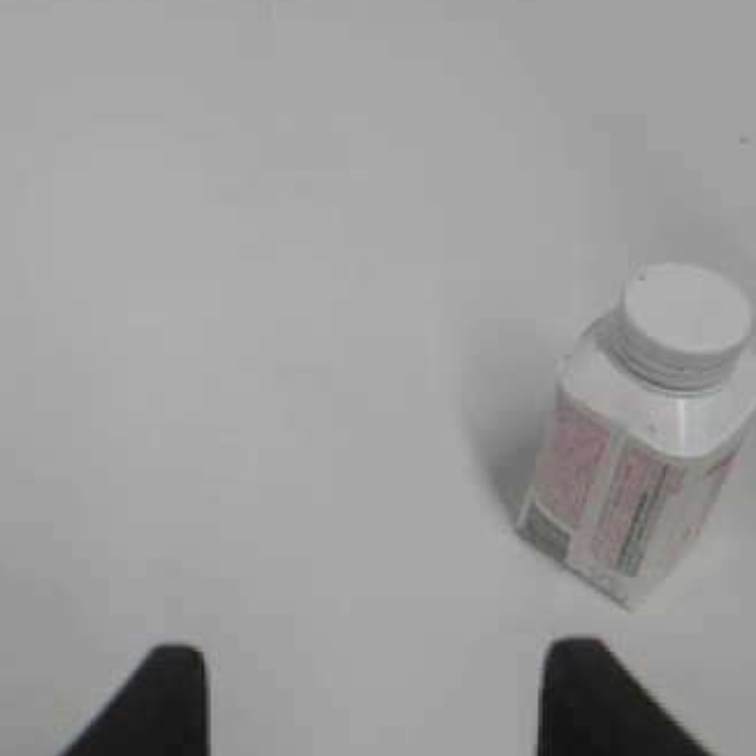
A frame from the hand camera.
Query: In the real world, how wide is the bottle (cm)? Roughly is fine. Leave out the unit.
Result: 6
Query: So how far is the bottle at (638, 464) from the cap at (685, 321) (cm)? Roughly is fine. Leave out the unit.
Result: 5
